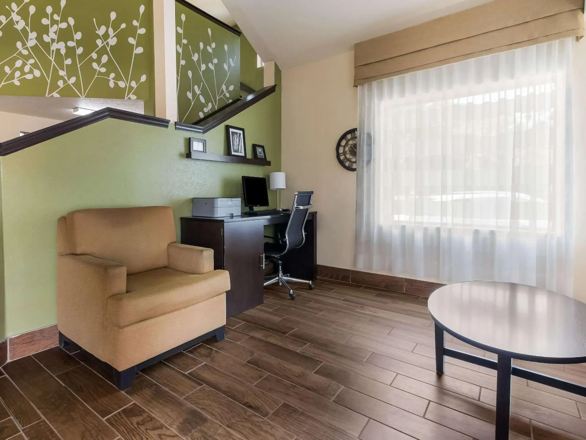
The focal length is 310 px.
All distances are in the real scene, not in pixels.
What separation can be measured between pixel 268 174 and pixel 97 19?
248 centimetres

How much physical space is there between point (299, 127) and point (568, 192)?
2896 mm

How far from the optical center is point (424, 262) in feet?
10.9

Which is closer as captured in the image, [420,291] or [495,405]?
[495,405]

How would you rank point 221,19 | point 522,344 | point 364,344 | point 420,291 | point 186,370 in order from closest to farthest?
point 522,344 → point 186,370 → point 364,344 → point 420,291 → point 221,19

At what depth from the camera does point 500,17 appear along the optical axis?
284 centimetres

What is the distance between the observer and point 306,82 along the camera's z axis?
162 inches

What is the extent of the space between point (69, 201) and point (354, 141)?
116 inches

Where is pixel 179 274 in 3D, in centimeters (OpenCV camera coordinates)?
(-85, 40, 224)

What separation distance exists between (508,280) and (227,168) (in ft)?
9.95

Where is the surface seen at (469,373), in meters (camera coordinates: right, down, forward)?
(1.06, 0.92, 1.90)

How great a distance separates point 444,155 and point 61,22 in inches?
157

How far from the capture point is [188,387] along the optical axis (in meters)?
1.69

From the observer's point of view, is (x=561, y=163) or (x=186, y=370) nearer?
(x=186, y=370)

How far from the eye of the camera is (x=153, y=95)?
3.11 metres

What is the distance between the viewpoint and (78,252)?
2022mm

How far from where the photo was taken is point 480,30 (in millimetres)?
2917

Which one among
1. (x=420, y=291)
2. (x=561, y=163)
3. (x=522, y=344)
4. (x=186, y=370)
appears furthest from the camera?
(x=420, y=291)

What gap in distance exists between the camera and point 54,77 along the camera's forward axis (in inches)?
114

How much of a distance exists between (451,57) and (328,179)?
178 cm

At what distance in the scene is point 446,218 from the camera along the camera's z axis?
10.4ft

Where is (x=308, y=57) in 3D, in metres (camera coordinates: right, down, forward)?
(0.19, -2.11, 3.99)
